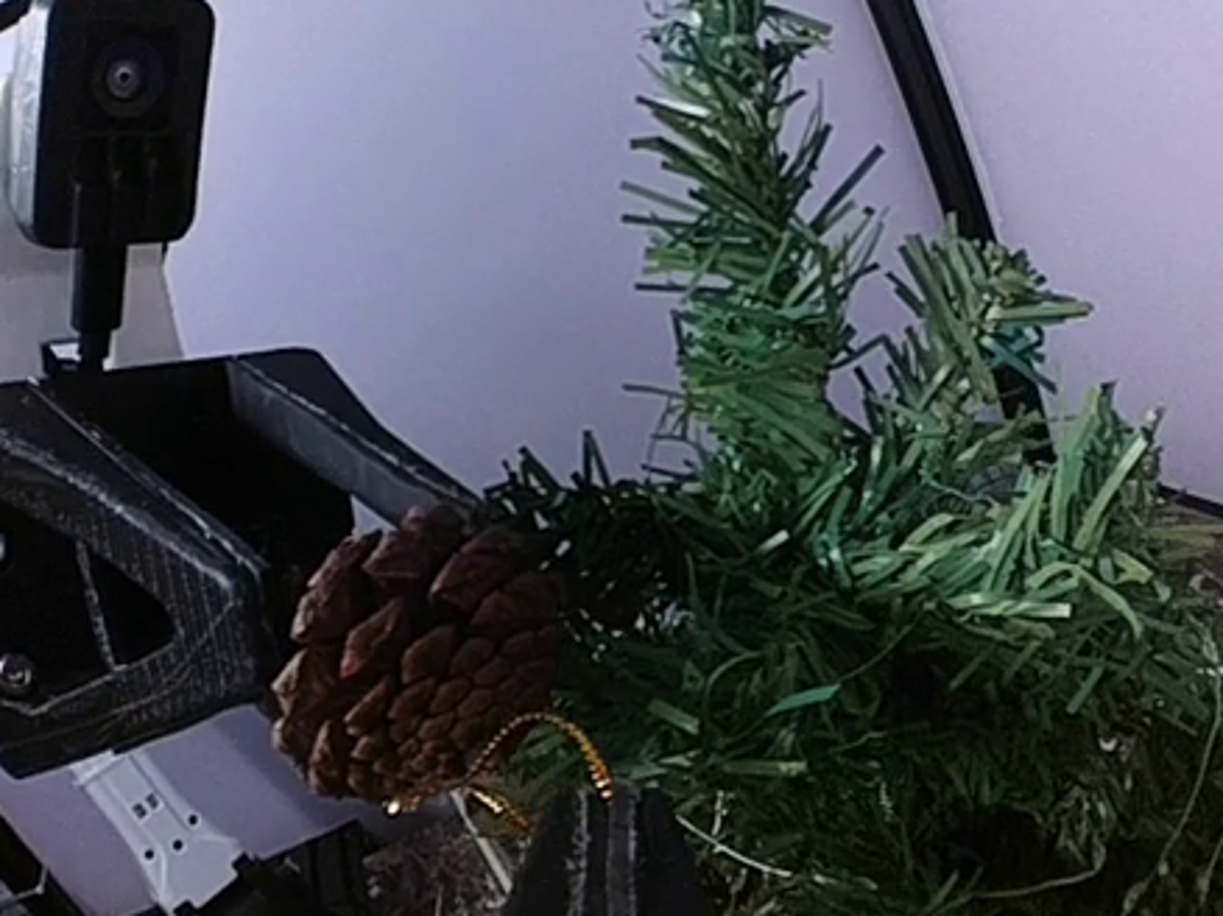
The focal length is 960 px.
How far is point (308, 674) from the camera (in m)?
0.099
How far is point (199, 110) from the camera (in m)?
0.172
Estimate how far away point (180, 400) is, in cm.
17.1
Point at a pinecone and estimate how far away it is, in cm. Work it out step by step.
Position in the image: (425, 621)
Edge pixels: (330, 560), (484, 741)
Size in pixels = √((484 - 330)² + (741 - 560)²) = 238 px
True size ≈ 2.7 cm
Distance = focal length · true size / size in pixels = 960 · 2.7 / 238 = 10.9 cm
